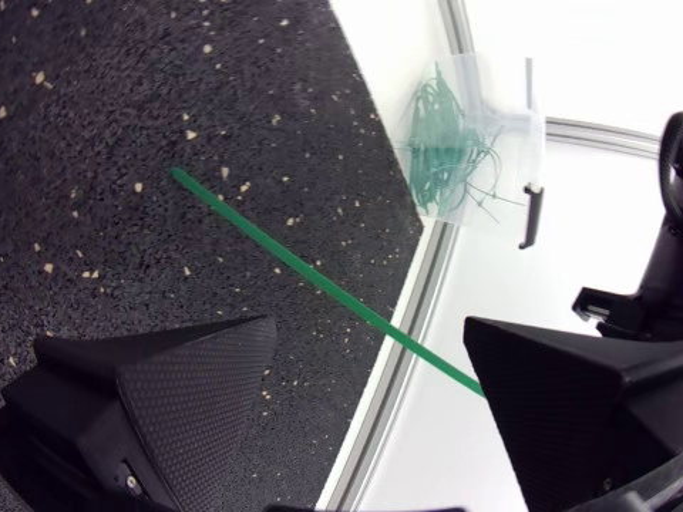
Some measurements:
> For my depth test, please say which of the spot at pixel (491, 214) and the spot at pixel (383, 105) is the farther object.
the spot at pixel (491, 214)
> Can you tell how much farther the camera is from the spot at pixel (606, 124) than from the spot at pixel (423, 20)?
10.5 centimetres
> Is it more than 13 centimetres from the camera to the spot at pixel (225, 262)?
yep
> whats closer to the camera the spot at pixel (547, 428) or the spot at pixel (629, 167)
the spot at pixel (547, 428)
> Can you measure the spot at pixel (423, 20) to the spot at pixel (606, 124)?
48.1 centimetres
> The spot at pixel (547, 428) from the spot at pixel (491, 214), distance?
38.8 centimetres
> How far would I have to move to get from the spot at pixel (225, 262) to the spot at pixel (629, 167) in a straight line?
77.3 centimetres
